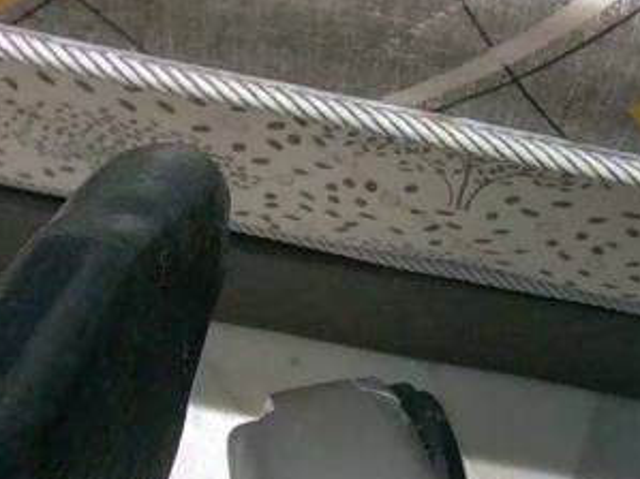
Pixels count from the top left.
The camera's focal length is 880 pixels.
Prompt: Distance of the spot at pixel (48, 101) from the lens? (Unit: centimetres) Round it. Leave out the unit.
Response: 34

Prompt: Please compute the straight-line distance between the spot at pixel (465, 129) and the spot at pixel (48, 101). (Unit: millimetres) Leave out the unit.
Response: 156

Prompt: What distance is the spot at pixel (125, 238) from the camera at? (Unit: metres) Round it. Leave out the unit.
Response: 0.08

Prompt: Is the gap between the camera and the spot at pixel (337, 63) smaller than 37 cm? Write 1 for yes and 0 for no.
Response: 1

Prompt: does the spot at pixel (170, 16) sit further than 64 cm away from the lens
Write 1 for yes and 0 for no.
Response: 0

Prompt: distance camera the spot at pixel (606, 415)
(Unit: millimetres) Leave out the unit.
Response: 610

